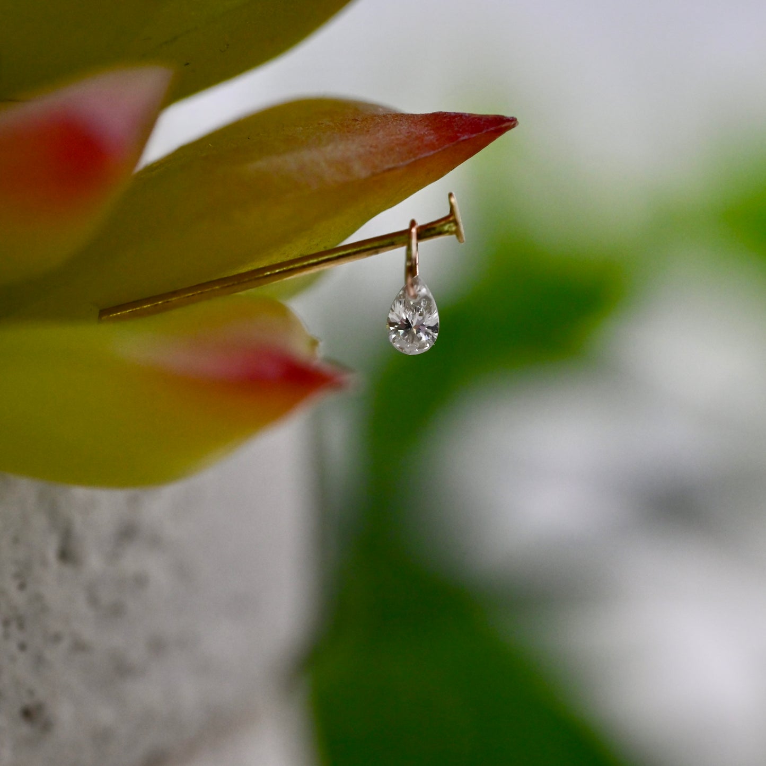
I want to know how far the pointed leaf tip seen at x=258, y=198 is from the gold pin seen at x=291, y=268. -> Around 6 mm
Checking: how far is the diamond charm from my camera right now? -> Around 69 mm
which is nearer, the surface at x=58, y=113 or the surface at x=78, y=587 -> The surface at x=58, y=113
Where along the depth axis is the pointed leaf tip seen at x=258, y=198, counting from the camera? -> Around 58 mm
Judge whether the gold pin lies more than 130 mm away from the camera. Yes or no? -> No
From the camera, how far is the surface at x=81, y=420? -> Around 55 mm
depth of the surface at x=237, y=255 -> Around 60 mm
